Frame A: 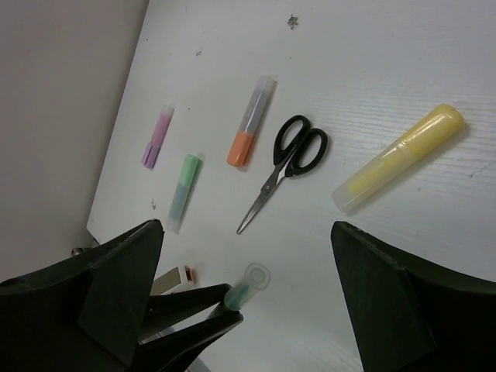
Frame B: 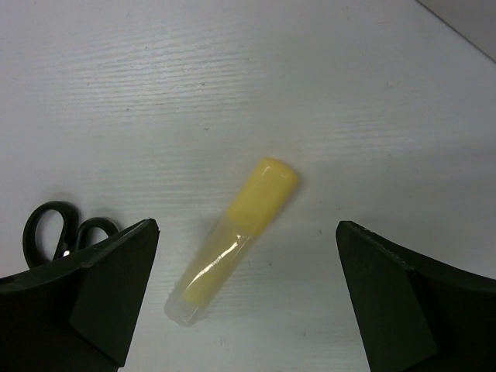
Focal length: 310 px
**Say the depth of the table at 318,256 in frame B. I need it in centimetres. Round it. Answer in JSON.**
{"estimate_cm": 18}

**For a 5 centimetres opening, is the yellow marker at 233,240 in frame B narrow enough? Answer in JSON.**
{"estimate": true}

